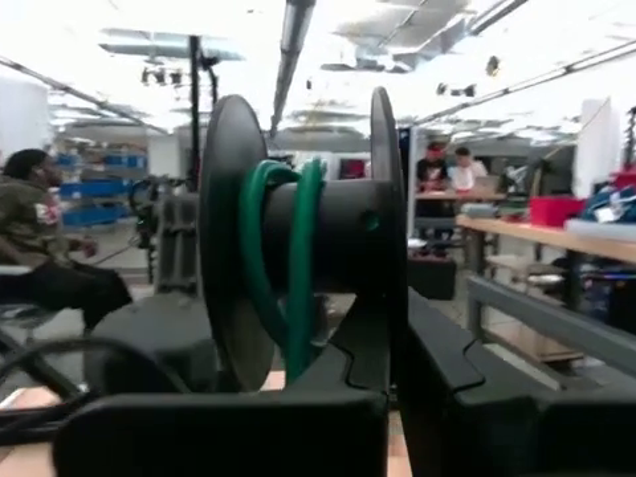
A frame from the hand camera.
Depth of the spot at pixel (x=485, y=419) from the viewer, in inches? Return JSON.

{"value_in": 1.9}

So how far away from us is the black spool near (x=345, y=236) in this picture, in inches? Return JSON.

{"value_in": 4.0}

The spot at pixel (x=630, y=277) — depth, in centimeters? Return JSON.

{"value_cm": 283.9}

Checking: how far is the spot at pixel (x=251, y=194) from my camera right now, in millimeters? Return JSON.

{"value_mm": 107}

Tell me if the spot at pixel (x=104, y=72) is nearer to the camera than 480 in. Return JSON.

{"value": true}

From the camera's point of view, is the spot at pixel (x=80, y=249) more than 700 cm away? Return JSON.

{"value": false}

